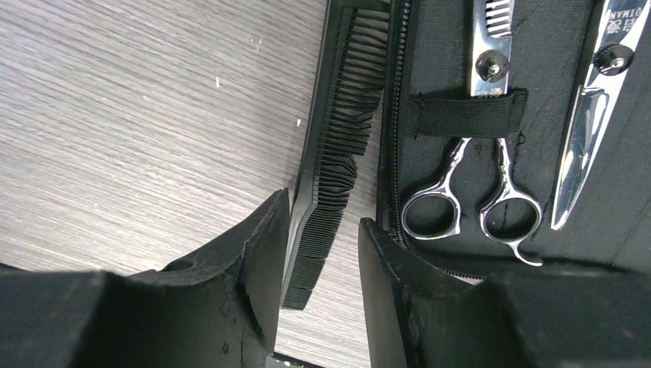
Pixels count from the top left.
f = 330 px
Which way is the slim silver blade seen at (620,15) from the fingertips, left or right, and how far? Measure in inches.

About 3.5 in right.

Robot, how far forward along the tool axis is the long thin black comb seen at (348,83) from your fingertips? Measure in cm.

The long thin black comb seen at (348,83): 2.5 cm.

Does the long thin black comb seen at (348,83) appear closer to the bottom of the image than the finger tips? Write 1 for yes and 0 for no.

0.

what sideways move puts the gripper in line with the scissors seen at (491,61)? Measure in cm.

Something like 5.5 cm right.

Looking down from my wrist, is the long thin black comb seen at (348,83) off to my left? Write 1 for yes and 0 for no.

0

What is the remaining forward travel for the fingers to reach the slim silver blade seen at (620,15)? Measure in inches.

Something like 0.7 in.

